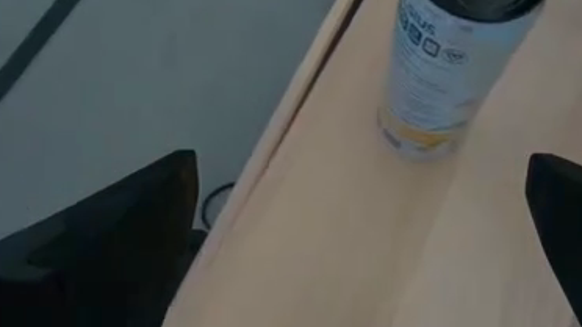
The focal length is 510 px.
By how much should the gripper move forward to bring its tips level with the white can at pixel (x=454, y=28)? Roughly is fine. Roughly 9 centimetres ahead of the tips.
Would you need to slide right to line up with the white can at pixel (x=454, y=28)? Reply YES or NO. YES
